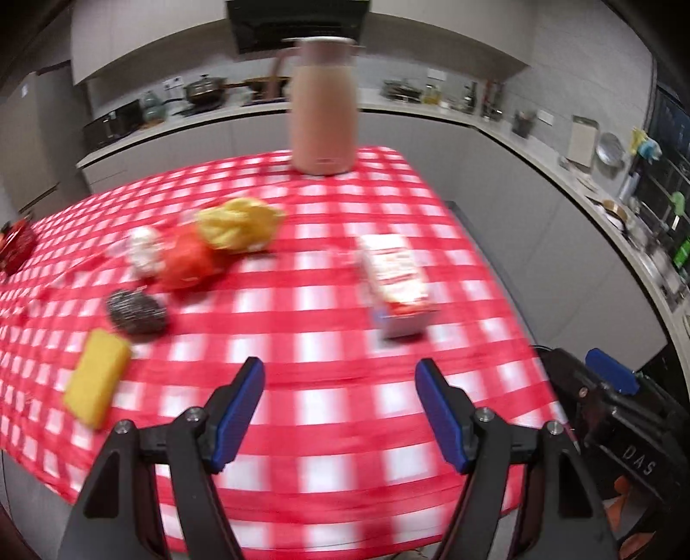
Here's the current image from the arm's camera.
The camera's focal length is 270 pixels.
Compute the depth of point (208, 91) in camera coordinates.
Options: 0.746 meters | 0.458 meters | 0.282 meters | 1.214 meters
1.214 meters
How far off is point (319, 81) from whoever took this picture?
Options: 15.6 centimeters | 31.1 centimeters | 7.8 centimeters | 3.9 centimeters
31.1 centimeters
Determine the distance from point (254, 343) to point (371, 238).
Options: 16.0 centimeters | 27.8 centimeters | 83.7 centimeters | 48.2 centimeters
16.0 centimeters
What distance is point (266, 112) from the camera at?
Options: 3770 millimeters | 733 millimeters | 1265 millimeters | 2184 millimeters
1265 millimeters
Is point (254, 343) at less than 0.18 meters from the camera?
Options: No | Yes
No
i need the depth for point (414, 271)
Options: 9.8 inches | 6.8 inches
9.8 inches
